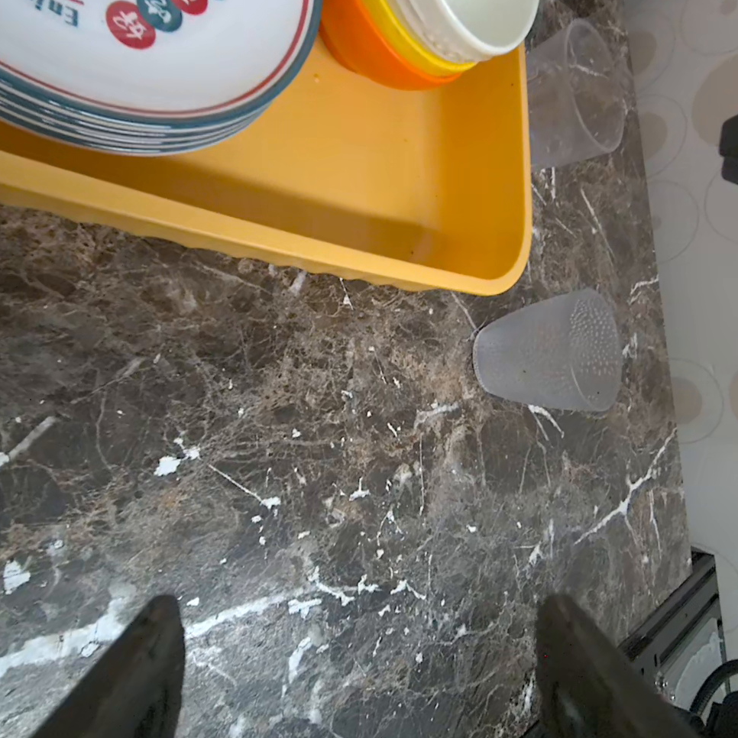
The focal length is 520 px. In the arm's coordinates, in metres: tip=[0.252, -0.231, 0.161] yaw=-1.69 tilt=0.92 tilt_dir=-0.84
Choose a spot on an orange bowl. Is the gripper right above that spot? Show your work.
Orange bowl: pixel (353, 38)
Going straight down, the gripper lands at: (106, 523)
Gap right in the image: about 0.090 m
Gap up in the image: about 0.221 m
Image right, in the arm's axes = (cos(yaw), sin(yaw)) = (cos(-1.69), sin(-1.69)) = (-0.119, -0.993)
Image up, in the arm's axes = (-sin(yaw), cos(yaw)) = (0.993, -0.119)
Move = gap right * image right + gap up * image up = 0.090 * (-0.119, -0.993) + 0.221 * (0.993, -0.119) = (0.209, -0.116) m
Goal = tip + move = (0.252, -0.231) + (0.209, -0.116) = (0.461, -0.347) m
Length of the move = sqrt(0.209^2 + (-0.116)^2) = 0.239 m
Lined up (within 0.02 m)? 0.239 >= 0.02, so no
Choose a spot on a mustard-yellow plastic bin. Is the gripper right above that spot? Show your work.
Mustard-yellow plastic bin: pixel (373, 185)
Going straight down, the gripper lands at: (106, 523)
Gap right in the image: about 0.141 m
Gap up in the image: about 0.175 m
Image right, in the arm's axes = (cos(yaw), sin(yaw)) = (cos(-1.69), sin(-1.69)) = (-0.119, -0.993)
Image up, in the arm's axes = (-sin(yaw), cos(yaw)) = (0.993, -0.119)
Move = gap right * image right + gap up * image up = 0.141 * (-0.119, -0.993) + 0.175 * (0.993, -0.119) = (0.157, -0.161) m
Goal = tip + move = (0.252, -0.231) + (0.157, -0.161) = (0.409, -0.392) m
Length of the move = sqrt(0.157^2 + (-0.161)^2) = 0.225 m
Lined up (within 0.02 m)? 0.225 >= 0.02, so no
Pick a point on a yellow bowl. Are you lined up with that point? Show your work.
Yellow bowl: pixel (424, 60)
Going straight down, the gripper lands at: (106, 523)
Gap right in the image: about 0.117 m
Gap up in the image: about 0.208 m
Image right, in the arm's axes = (cos(yaw), sin(yaw)) = (cos(-1.69), sin(-1.69)) = (-0.119, -0.993)
Image up, in the arm's axes = (-sin(yaw), cos(yaw)) = (0.993, -0.119)
Move = gap right * image right + gap up * image up = 0.117 * (-0.119, -0.993) + 0.208 * (0.993, -0.119) = (0.193, -0.141) m
Goal = tip + move = (0.252, -0.231) + (0.193, -0.141) = (0.445, -0.372) m
Length of the move = sqrt(0.193^2 + (-0.141)^2) = 0.239 m
Lined up (within 0.02 m)? 0.239 >= 0.02, so no
